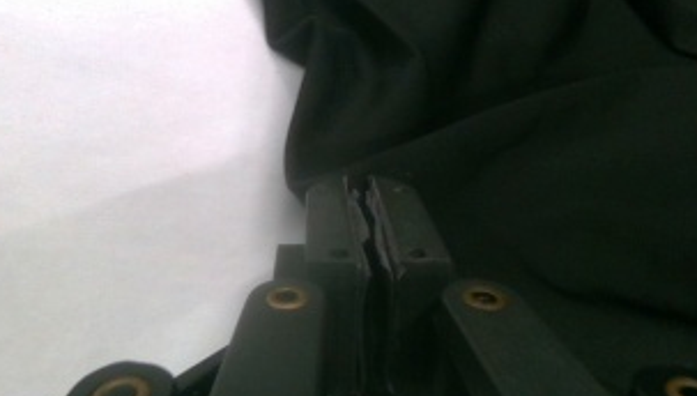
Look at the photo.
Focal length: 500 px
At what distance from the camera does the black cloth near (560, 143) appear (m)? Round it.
Approx. 0.19 m

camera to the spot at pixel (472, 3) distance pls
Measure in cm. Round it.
Approx. 19 cm

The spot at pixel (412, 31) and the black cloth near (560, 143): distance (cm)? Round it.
Approx. 7 cm

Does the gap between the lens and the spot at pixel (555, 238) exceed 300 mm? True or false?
False

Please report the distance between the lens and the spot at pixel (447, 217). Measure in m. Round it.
Approx. 0.15 m

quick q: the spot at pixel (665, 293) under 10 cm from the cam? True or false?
False

